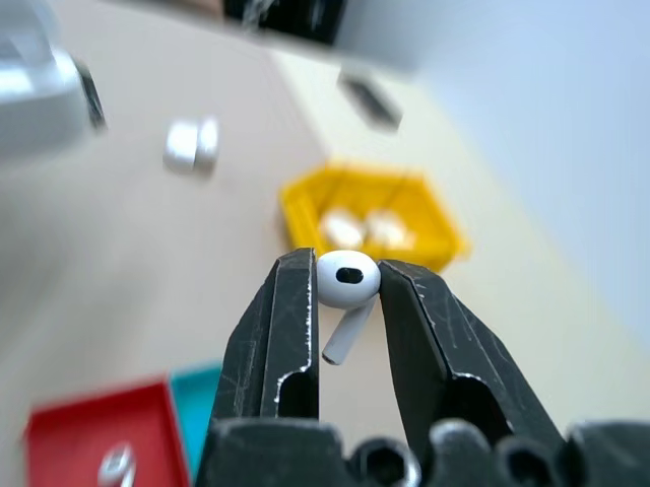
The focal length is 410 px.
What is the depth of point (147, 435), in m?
0.24
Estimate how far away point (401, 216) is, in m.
0.48
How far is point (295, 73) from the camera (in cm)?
65.8
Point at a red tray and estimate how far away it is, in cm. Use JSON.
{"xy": [68, 436], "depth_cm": 22.7}
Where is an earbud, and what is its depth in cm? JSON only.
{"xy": [348, 278], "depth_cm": 9.6}
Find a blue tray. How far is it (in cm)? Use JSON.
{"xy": [193, 386], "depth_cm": 26.9}
